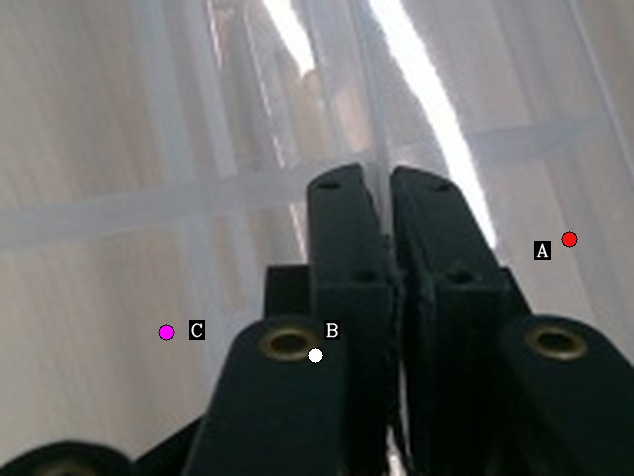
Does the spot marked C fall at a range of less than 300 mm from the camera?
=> yes
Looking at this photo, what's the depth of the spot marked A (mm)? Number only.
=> 296
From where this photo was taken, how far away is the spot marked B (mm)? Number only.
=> 72
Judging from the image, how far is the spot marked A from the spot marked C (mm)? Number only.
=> 165
